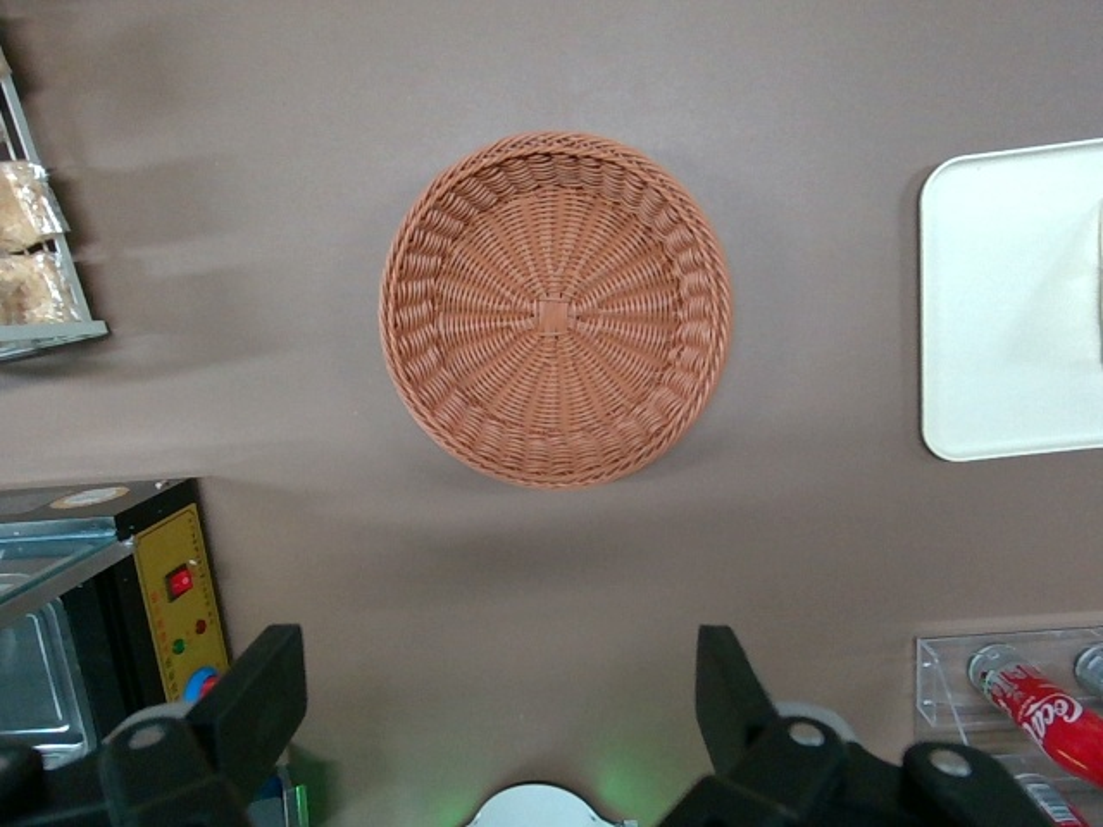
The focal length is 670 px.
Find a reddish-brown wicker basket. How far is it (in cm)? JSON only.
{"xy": [557, 302], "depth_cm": 59.4}
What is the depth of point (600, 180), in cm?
55.6
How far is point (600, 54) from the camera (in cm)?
56.4
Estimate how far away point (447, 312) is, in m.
0.60
